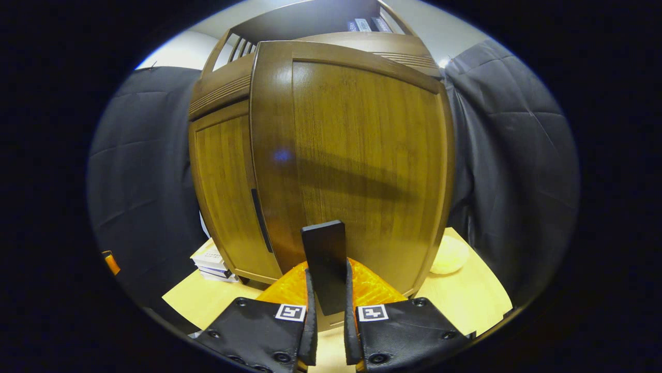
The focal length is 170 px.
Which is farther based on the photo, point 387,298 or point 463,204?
point 463,204

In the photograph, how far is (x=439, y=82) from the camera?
0.16m

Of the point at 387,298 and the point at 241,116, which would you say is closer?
the point at 387,298

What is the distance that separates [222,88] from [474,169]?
1.17 metres

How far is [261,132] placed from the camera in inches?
4.54

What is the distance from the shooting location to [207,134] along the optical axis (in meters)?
0.27

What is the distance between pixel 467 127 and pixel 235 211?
4.077 ft

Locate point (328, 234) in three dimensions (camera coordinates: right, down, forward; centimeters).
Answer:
(-0.3, 3.4, 11.0)

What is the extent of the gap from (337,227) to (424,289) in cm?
51.2

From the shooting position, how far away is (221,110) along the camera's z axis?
0.25 m

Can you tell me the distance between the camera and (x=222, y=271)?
414 mm

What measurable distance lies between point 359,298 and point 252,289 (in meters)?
0.55

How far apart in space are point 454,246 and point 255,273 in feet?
2.06

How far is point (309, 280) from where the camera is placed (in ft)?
0.32

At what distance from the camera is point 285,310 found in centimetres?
6.0

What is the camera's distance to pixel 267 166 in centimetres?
12.5

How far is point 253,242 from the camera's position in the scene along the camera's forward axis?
330 mm

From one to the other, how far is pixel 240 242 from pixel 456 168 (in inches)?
46.73

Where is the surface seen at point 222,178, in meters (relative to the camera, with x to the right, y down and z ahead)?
(-0.232, -0.029, 0.294)

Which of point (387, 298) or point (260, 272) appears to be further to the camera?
point (260, 272)

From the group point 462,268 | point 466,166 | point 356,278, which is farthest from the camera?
point 466,166

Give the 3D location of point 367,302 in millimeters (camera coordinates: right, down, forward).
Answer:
(20, 71, 72)

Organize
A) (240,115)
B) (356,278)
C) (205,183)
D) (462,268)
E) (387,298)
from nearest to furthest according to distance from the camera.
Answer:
1. (387,298)
2. (356,278)
3. (240,115)
4. (205,183)
5. (462,268)
